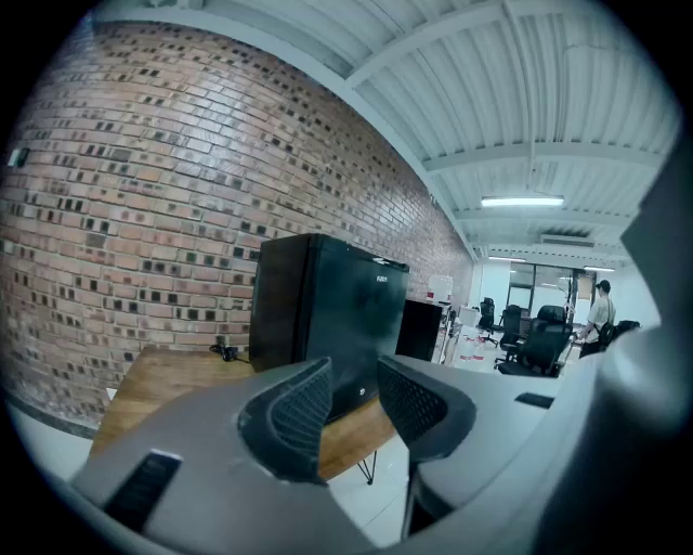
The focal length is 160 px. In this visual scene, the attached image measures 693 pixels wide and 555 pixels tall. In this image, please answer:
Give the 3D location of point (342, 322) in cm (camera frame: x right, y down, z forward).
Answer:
(-1.8, 11.3, 35.3)

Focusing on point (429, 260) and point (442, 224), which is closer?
point (429, 260)

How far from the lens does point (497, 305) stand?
3710 mm

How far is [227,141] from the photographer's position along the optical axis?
1.767 feet

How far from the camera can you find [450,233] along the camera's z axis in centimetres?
284.7

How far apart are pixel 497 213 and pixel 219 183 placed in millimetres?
4160

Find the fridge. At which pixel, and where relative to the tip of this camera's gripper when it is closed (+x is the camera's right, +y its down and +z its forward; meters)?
(325, 314), offset (-0.059, 0.034, 0.211)

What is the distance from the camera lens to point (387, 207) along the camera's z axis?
4.520 feet

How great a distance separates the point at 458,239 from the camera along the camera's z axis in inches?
132.65

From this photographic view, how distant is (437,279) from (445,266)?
140.7 centimetres

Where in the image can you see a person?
[598, 314]

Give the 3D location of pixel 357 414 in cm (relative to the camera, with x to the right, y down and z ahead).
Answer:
(2.1, 44.1, 40.8)

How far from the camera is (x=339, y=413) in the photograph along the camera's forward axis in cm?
36.9

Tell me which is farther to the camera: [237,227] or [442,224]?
[442,224]

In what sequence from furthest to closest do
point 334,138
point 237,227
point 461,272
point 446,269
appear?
point 461,272, point 446,269, point 334,138, point 237,227

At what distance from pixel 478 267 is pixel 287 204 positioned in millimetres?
5443

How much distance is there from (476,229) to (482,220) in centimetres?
77.2

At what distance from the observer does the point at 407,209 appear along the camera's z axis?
5.327 feet

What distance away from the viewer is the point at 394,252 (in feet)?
4.986
